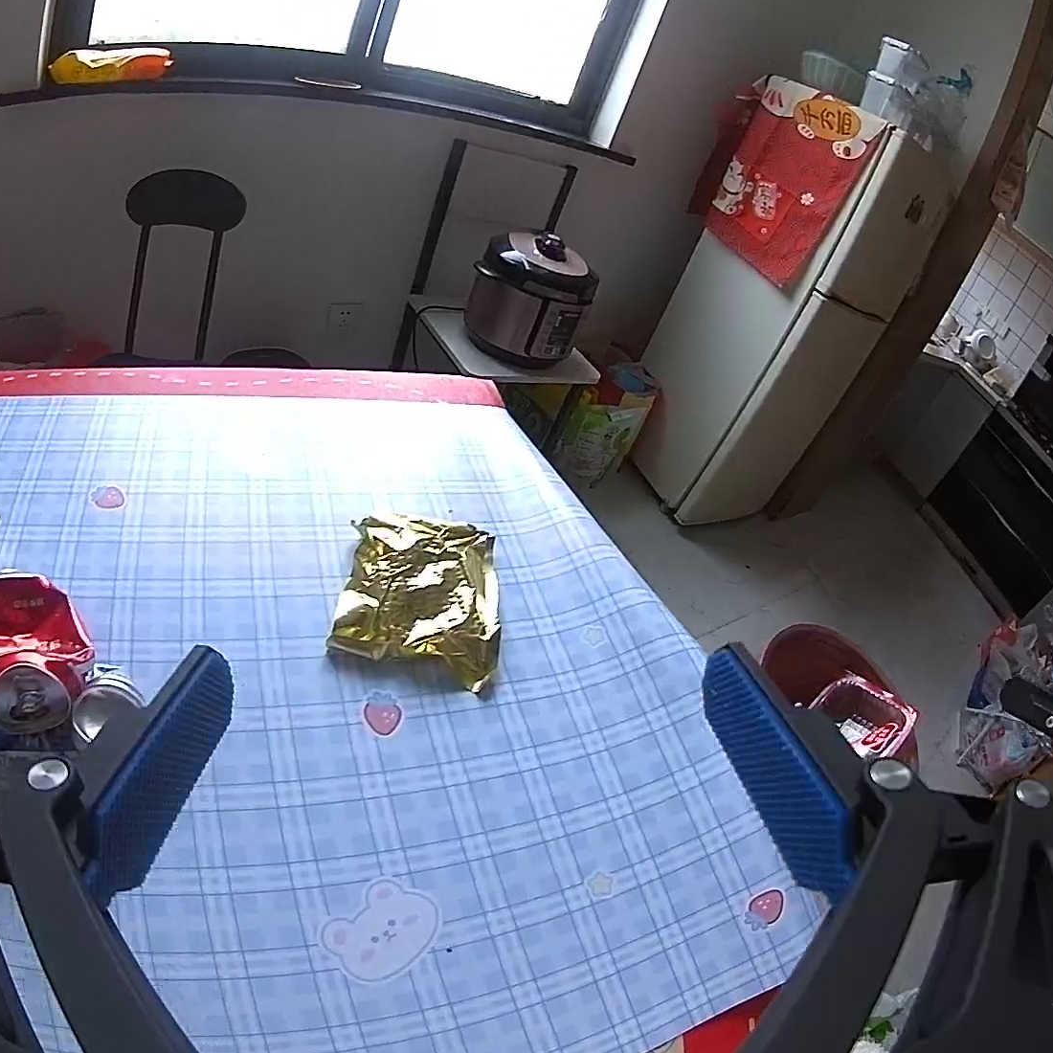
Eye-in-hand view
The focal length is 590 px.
Q: Give me the depth of the crumpled gold foil wrapper. Roughly is fine.
A: 402 mm.
Q: I'd like to know the distance between the blue checked tablecloth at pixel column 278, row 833 and the crumpled gold foil wrapper at pixel column 415, row 598. Roughly is fine.
A: 185 mm or so.
Q: Does the crumpled gold foil wrapper stretch wider than 50 mm?
A: Yes.
